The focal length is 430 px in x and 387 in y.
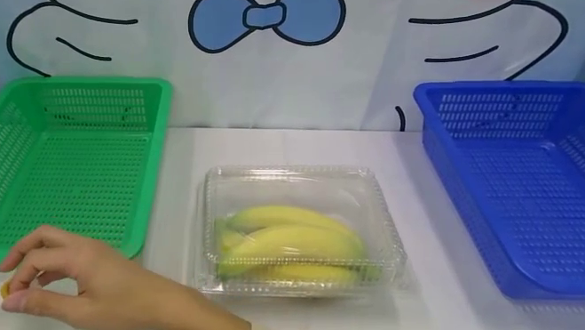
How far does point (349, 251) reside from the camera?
52.8 cm

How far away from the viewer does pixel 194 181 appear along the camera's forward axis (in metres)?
0.638

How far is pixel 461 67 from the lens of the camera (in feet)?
2.267

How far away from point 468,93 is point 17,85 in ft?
2.198

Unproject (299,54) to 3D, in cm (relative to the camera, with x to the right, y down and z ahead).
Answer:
(1.1, -18.2, 64.5)

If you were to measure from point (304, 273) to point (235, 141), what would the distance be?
0.291m

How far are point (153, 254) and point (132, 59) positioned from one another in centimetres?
31.6

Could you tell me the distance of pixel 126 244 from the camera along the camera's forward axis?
1.392ft

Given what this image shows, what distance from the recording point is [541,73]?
2.319 feet

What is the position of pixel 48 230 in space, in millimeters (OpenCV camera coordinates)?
(-213, 66, 352)

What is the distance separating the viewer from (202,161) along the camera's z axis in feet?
2.199

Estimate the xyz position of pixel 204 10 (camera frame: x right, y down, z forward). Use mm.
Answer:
(-117, -231, 558)

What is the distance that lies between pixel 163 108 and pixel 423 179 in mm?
395

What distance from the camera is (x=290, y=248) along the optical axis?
50.2 cm

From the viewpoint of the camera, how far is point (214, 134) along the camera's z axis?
710 millimetres

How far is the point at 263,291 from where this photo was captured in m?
0.492

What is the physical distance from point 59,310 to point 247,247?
0.686 feet
